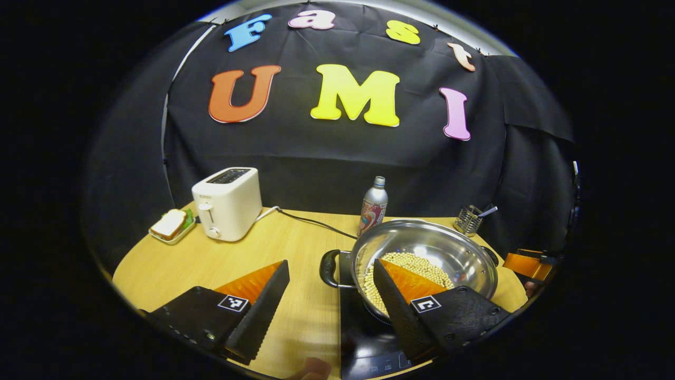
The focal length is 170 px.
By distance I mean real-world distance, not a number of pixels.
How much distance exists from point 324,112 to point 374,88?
23.0 cm

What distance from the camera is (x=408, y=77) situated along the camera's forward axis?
0.504 meters

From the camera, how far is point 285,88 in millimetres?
502

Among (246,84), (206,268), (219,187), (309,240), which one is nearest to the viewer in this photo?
(206,268)

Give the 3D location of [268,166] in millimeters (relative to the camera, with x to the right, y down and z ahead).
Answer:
(-263, -117, 612)

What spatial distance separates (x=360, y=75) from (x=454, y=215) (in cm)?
80.5

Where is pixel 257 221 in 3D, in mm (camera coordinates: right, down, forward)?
(-233, 98, 457)

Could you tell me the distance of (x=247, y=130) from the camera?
546 millimetres

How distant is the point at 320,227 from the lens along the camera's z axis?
0.471 metres

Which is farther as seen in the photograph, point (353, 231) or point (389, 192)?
point (389, 192)

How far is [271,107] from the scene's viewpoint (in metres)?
0.528

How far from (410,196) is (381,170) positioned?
185 millimetres

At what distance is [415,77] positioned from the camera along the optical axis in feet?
1.640

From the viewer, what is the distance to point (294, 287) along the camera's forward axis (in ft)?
0.846

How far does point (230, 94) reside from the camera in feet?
1.525

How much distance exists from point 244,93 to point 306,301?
76.2cm

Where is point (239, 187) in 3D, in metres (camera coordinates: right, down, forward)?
(-0.231, -0.016, 0.357)

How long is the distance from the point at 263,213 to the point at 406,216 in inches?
22.96

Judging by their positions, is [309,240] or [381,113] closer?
[309,240]

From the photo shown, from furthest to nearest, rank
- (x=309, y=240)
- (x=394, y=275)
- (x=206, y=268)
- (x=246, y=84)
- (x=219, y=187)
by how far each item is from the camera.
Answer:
(x=246, y=84), (x=309, y=240), (x=219, y=187), (x=206, y=268), (x=394, y=275)

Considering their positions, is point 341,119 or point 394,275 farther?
point 341,119

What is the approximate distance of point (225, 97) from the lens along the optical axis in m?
0.464

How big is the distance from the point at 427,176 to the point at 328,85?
574 millimetres
